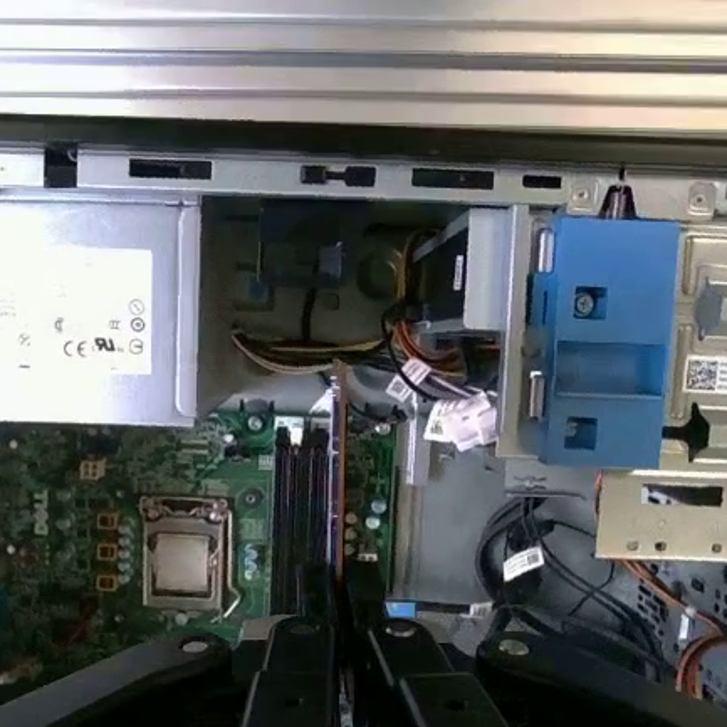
How much is the width of the processor socket (centimetres)?
Answer: 4.8
Calculate the distance from the processor socket at (187,529) to the circuit board at (130,533). Report lengths in centimetres.
Answer: 3.4
What depth does the camera see the processor socket at (centimetres)?
Answer: 38.1
